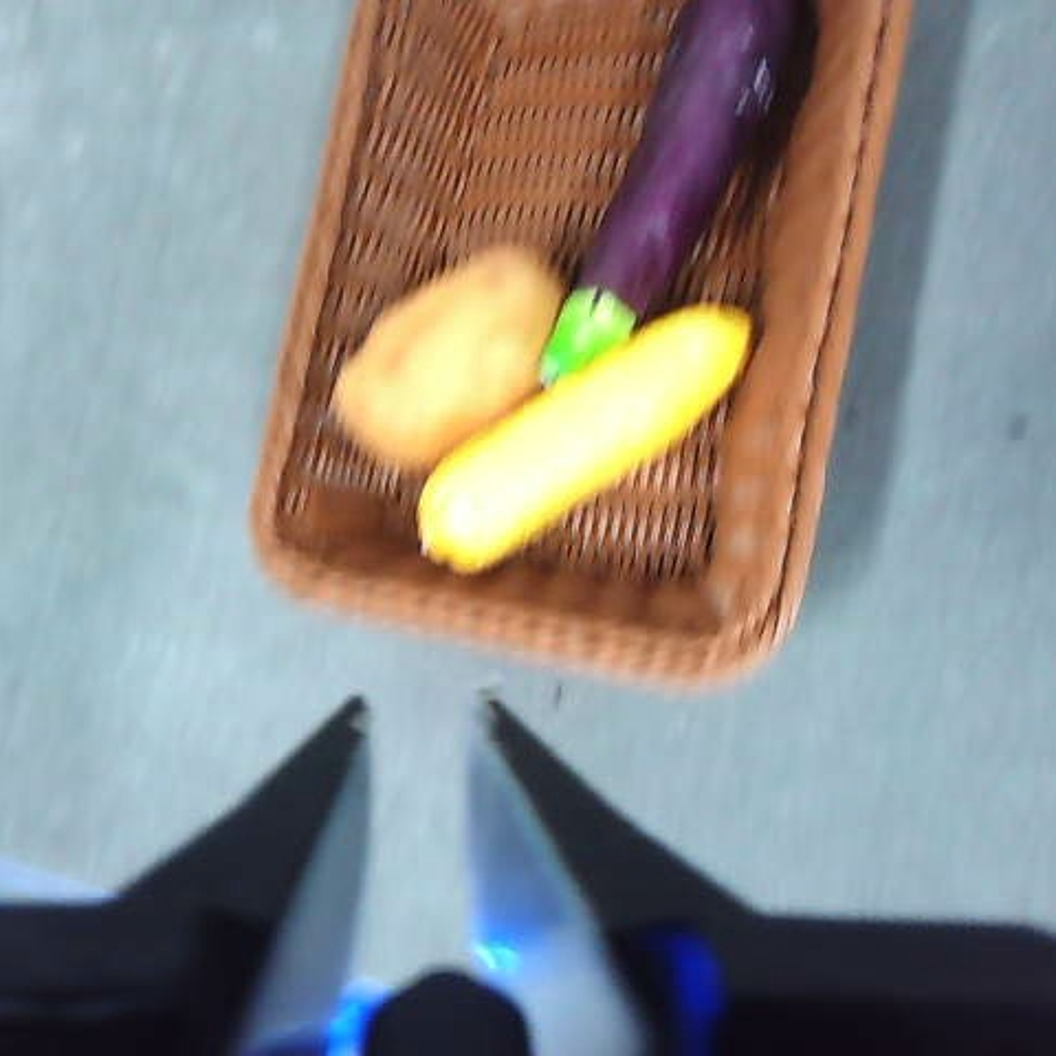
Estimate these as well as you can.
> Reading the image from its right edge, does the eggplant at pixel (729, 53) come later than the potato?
No.
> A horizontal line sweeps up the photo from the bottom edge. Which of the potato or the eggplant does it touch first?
The potato.
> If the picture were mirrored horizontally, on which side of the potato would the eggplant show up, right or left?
Left.
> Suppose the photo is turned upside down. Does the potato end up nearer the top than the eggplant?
Yes.
